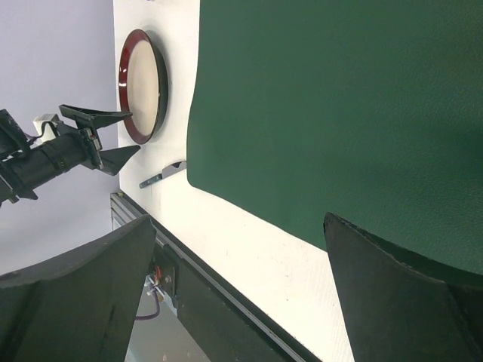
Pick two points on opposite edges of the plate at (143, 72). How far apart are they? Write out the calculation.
Physical size ≈ 19.7 cm
Opposite edges: (143, 31), (143, 143)
Size in the image = 143 - 31 = 112 px
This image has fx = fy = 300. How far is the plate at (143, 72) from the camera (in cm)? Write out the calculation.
Distance = focal length * physical size / size in the image = 300 * 19.7 / 112 = 52.8 cm
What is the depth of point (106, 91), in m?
0.80
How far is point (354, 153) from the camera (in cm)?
26.0
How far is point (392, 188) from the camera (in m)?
0.23
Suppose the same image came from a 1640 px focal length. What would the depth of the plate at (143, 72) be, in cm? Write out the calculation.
Distance = focal length * physical size / size in the image = 1640 * 19.7 / 112 = 288.5 cm
